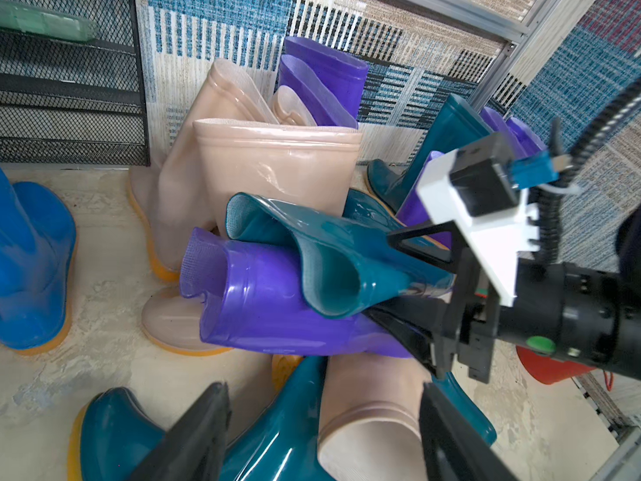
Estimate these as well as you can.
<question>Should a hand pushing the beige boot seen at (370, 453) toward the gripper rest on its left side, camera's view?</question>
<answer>no</answer>
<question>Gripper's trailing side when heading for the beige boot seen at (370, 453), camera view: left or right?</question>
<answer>left</answer>
